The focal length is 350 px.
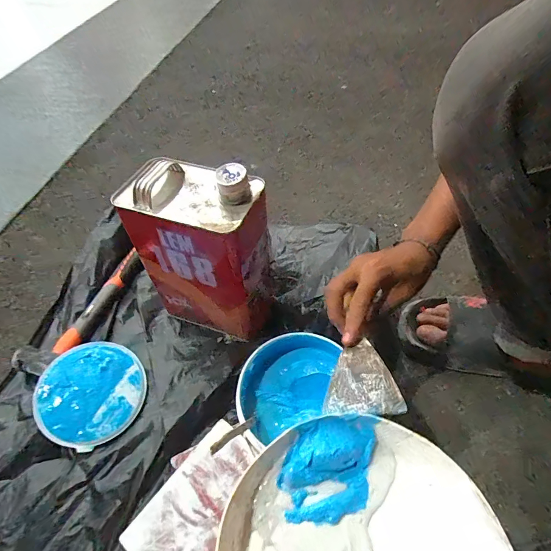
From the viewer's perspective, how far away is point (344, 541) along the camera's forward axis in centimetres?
27.6

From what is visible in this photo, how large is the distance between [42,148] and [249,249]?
85.2 cm

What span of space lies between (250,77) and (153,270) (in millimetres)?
857

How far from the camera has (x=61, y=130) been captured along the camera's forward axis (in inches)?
38.09

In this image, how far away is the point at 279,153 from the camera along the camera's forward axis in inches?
34.16

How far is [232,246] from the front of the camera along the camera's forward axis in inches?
15.85

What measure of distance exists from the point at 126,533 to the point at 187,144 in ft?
2.650

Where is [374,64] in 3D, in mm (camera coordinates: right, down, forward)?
(325, -690, 1148)

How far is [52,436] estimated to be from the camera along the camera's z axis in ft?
1.532

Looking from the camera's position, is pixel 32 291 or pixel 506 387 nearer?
pixel 506 387

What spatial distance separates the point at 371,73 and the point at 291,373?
1.074 meters

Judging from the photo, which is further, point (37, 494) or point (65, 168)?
point (65, 168)

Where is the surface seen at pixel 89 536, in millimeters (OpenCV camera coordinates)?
(-220, 309, 417)

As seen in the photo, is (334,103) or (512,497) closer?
(512,497)

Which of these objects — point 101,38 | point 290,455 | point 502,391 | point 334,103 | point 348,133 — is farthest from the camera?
point 101,38

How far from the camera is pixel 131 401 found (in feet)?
1.637

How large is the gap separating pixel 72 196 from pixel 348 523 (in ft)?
2.645

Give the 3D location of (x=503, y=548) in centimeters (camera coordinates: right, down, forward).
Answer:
(15.4, 18.5, 23.8)

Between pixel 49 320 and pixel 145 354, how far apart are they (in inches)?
6.90

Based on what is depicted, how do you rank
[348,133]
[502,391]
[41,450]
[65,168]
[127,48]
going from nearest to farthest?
[41,450], [502,391], [65,168], [348,133], [127,48]

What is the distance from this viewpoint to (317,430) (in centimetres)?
31.1

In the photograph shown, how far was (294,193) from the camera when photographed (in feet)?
2.556

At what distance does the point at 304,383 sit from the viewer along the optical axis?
42.7 centimetres
